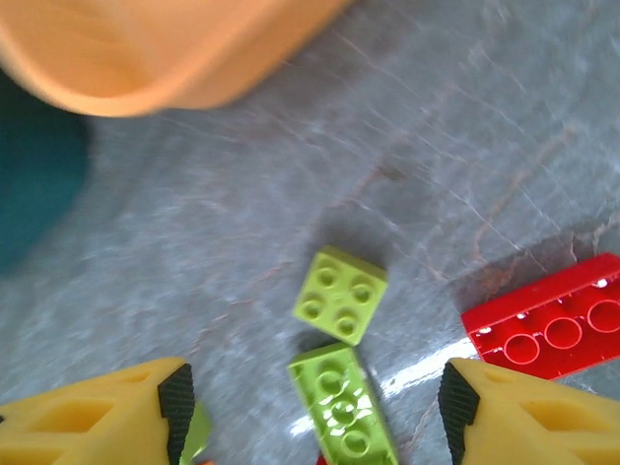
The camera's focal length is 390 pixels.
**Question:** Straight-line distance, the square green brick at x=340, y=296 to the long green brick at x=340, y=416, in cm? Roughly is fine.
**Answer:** 6 cm

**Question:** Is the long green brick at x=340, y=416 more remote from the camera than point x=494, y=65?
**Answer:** yes

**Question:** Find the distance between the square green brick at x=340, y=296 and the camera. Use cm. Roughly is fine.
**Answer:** 16 cm

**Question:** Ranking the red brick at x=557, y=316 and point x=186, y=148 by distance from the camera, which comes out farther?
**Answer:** point x=186, y=148

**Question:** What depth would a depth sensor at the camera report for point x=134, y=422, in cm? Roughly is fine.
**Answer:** 7 cm

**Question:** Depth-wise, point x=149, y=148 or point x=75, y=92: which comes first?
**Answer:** point x=75, y=92

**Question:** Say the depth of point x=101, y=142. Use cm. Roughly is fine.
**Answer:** 20 cm

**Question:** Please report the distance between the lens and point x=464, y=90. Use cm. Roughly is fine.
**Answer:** 16 cm

